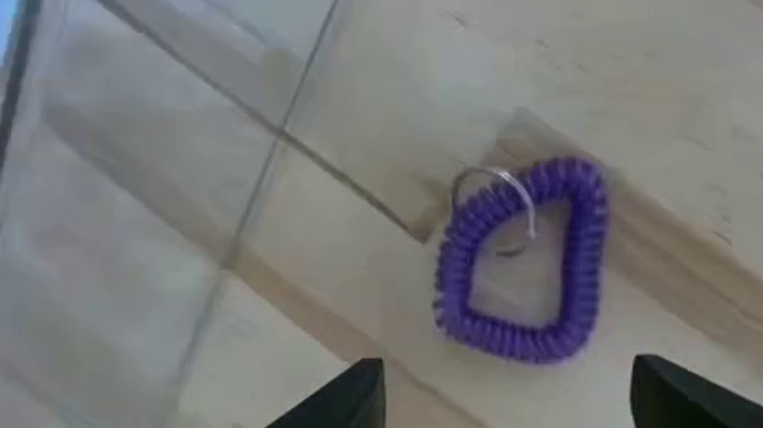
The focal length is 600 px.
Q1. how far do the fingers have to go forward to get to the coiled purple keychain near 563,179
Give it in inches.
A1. 1.7 in

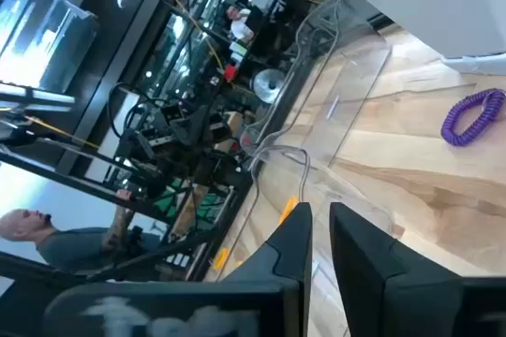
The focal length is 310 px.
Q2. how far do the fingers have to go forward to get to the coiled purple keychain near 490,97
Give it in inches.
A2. 6.0 in

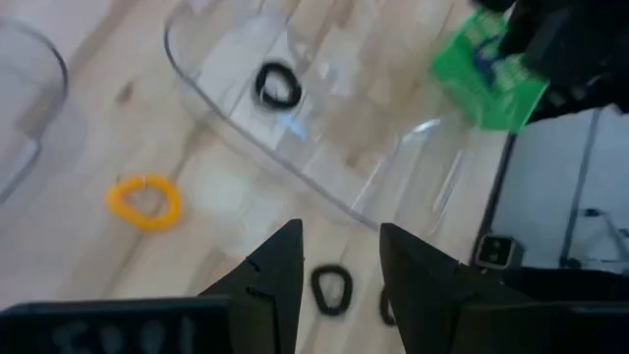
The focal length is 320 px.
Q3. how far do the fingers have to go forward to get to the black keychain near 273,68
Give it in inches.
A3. 9.8 in

